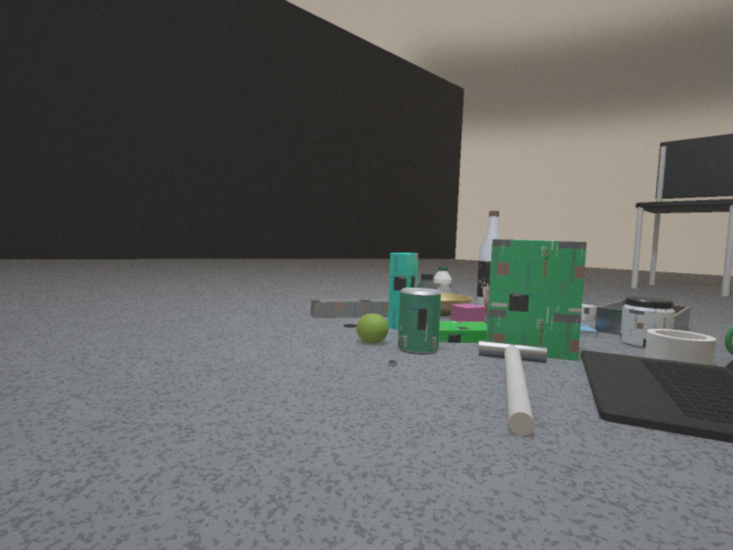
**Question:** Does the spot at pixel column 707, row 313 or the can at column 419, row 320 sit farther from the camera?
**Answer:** It would be the spot at pixel column 707, row 313.

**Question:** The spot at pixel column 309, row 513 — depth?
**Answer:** It's roughly 296 millimeters from the lens.

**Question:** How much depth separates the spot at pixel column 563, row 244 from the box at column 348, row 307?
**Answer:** 346 millimeters more distance.

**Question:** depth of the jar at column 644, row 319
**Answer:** Around 835 millimeters.

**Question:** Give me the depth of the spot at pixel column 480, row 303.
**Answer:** 1279 millimeters or so.

